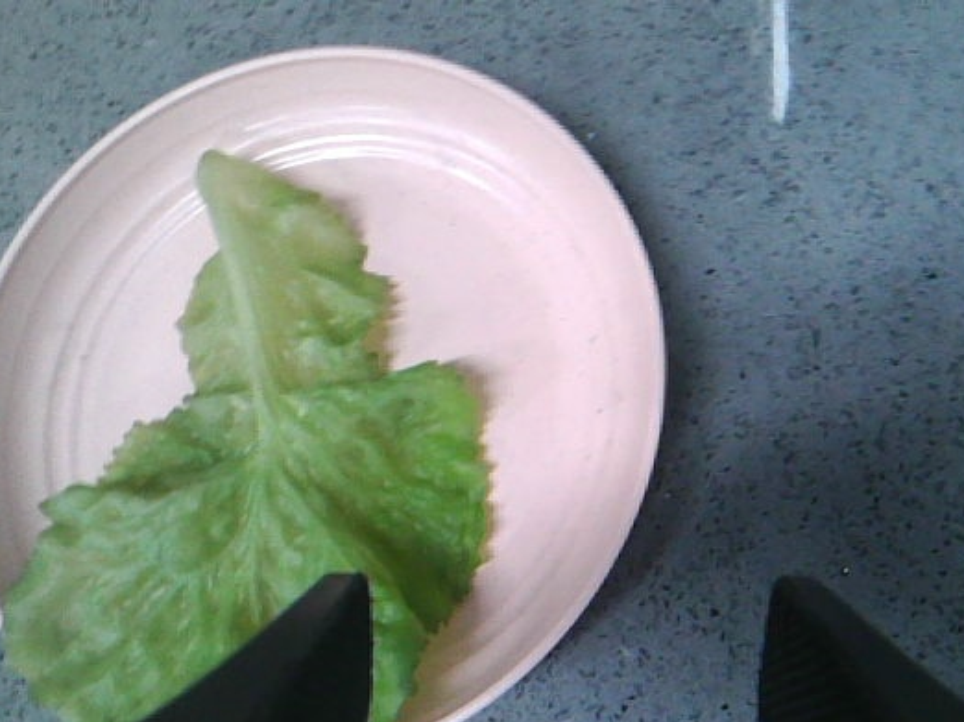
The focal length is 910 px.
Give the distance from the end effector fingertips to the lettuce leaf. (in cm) 14.4cm
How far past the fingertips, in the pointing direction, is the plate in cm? 16.6cm
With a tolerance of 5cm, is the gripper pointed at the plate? yep
